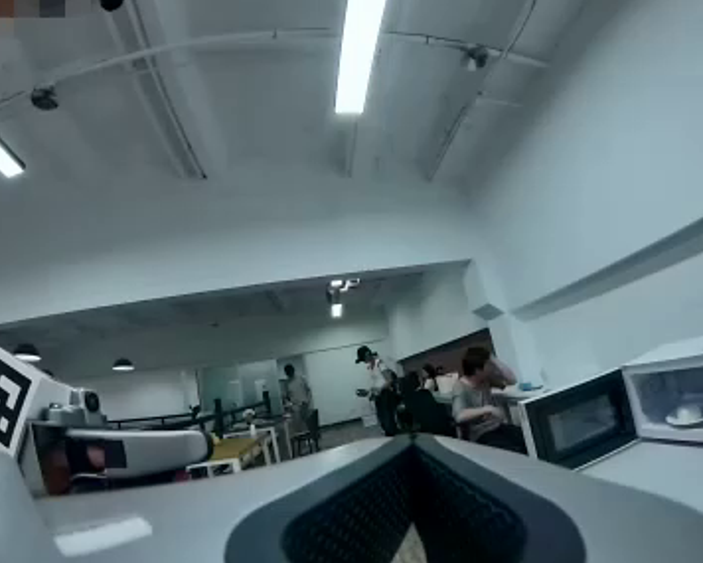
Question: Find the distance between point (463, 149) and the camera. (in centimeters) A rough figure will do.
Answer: 273

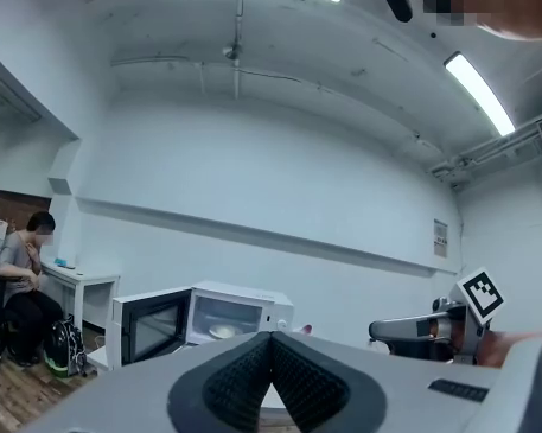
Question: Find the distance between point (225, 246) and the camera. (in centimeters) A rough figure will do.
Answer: 175

